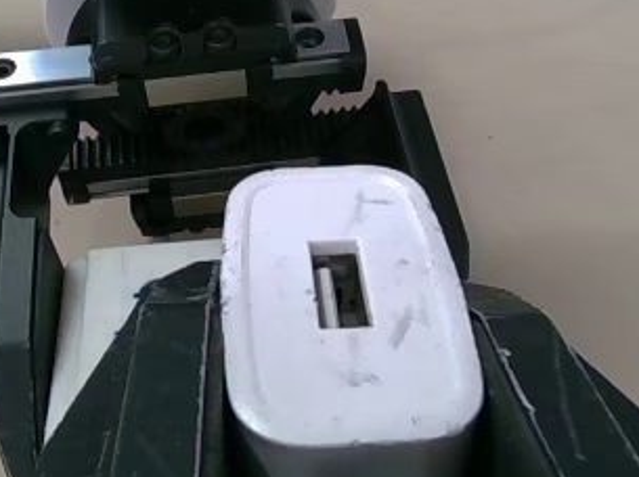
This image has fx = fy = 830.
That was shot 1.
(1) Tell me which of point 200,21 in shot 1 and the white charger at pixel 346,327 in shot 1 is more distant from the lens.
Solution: point 200,21 in shot 1
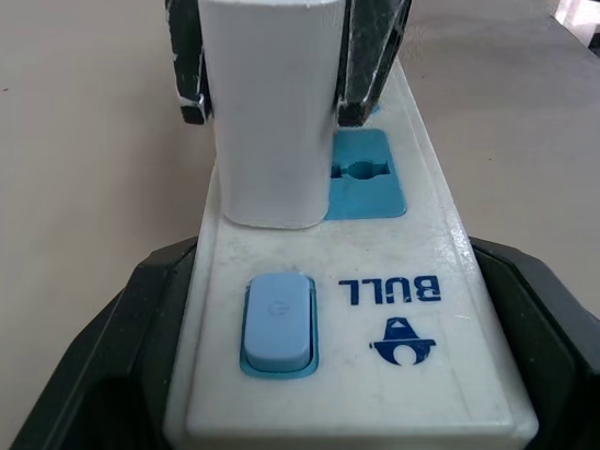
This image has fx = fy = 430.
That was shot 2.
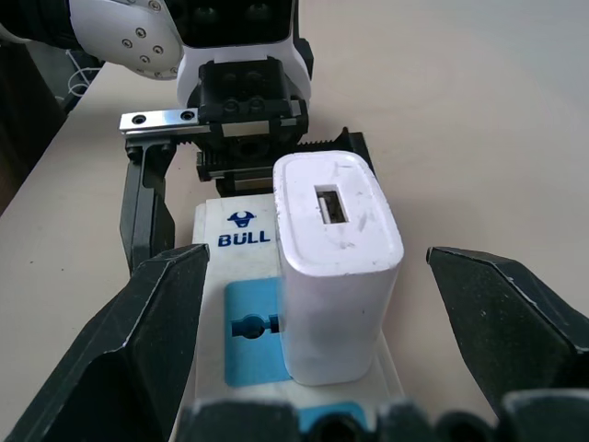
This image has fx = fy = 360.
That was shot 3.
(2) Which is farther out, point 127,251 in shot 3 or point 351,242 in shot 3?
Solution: point 127,251 in shot 3
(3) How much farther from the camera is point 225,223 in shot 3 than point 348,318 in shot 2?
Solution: 2.6 inches
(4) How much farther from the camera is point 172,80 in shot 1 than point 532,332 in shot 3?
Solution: 3.1 inches
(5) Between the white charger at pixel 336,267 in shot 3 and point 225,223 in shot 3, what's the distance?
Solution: 3.0 inches
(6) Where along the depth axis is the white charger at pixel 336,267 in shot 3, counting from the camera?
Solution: 3.0 inches
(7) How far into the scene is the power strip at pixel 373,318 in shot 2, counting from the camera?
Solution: 3.0 inches
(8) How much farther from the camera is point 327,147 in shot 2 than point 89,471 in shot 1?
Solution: 0.8 inches
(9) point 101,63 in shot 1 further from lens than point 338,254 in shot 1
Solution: yes
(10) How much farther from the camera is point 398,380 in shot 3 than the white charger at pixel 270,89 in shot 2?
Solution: 1.5 inches
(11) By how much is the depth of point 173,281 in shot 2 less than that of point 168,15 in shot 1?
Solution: 2.7 inches
